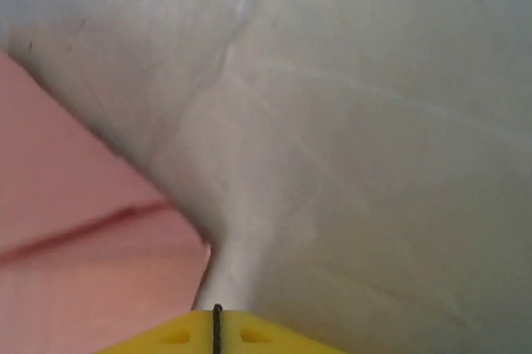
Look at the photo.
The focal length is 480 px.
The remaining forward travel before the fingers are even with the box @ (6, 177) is 1.5 centimeters.
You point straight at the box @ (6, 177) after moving 4.1 centimeters left and 2.7 centimeters up.
